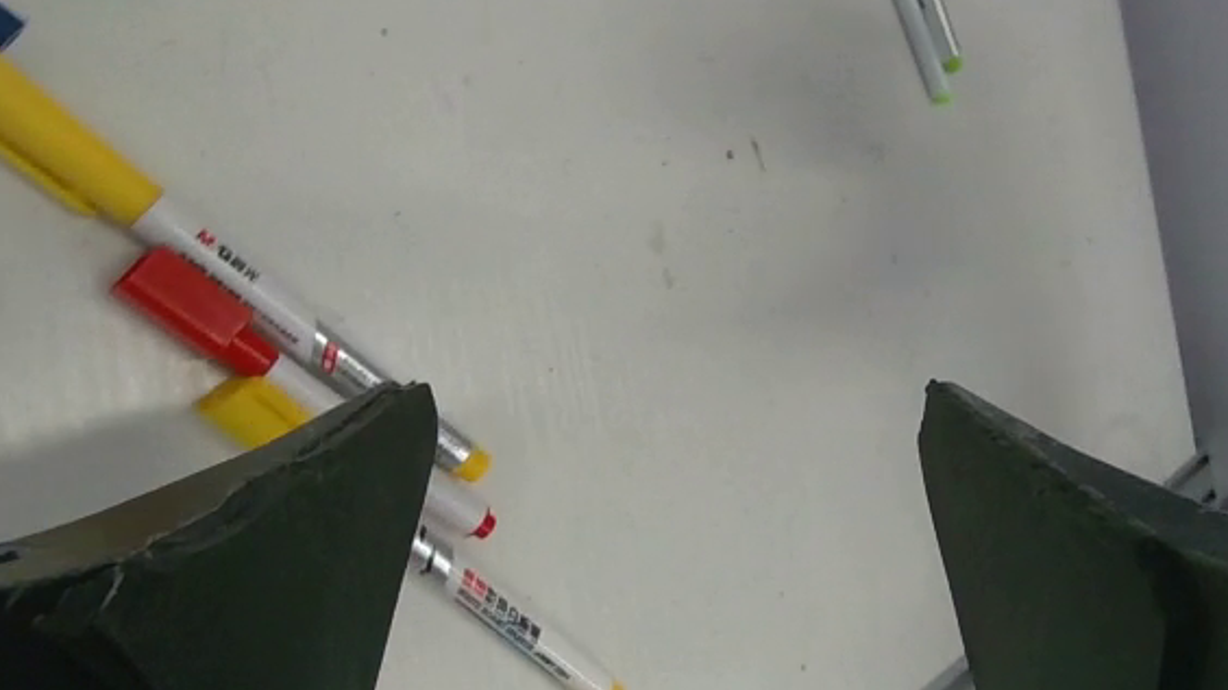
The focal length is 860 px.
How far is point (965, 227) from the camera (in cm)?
44.1
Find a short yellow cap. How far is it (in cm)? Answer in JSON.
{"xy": [253, 408], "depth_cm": 18.3}
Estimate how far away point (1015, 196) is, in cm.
49.0
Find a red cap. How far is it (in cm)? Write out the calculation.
Position in the image: (194, 310)
Opposite edges: (134, 266), (273, 365)
Size in pixels = √((273 - 134)² + (365 - 266)²) = 171 px
Real size ≈ 3.4 cm
Depth = focal length × real size / size in pixels = 860 × 3.4 / 171 = 17.1 cm
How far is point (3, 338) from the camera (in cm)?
16.2
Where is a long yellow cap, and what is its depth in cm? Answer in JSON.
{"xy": [62, 138], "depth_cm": 16.5}
